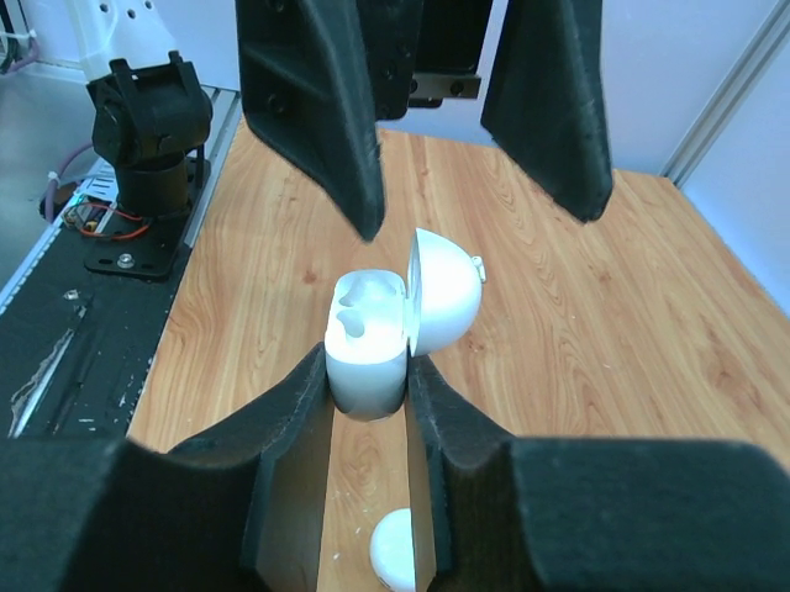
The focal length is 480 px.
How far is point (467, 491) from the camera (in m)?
0.05
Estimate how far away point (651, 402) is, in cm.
44.8
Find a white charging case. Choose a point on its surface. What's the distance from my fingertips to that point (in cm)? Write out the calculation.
Where the fingertips would meet: pixel (370, 356), depth ~ 14.9 cm
White charging case: pixel (385, 320), depth ~ 12.5 cm
Ahead = object depth - fingertip depth = 12.5 - 14.9 = -2.4 cm
Right of the fingertips ~ 0.5 cm
Down from the fingertips ~ -1.2 cm
Total distance = sqrt(ahead**2 + right**2 + down**2) = sqrt((-2.4)**2 + 0.5**2 + (-1.2)**2) = 2.7 cm
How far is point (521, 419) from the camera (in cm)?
40.4
